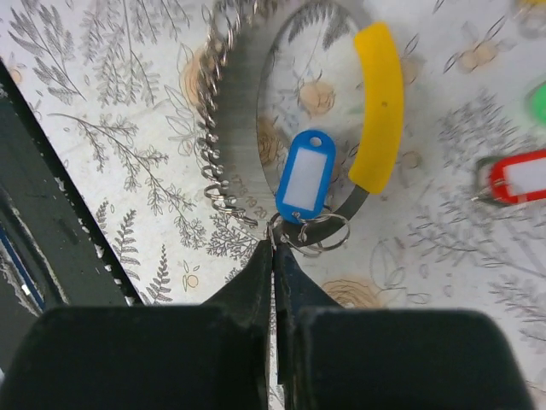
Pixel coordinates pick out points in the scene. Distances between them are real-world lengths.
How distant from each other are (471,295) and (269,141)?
12.9 centimetres

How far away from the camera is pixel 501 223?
0.522ft

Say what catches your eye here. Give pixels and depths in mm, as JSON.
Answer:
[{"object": "blue-tagged key", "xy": [304, 178], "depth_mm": 147}]

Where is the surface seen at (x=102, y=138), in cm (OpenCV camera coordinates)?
(-10.5, -4.3, 20.2)

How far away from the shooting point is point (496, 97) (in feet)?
0.506

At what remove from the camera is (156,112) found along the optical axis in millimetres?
192

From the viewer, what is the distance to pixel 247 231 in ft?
0.613

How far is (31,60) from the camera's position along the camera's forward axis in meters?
0.207

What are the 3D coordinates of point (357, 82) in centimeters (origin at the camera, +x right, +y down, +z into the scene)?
(4.1, -6.3, 16.7)

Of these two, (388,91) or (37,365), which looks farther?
(388,91)

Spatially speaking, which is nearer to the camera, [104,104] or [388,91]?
[388,91]

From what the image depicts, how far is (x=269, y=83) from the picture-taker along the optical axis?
17.6 cm

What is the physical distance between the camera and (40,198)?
0.215m

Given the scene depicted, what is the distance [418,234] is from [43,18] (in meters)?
0.252

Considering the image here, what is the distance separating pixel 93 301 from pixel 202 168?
0.116 m

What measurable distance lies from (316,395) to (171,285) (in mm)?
187

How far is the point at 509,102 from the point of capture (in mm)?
153
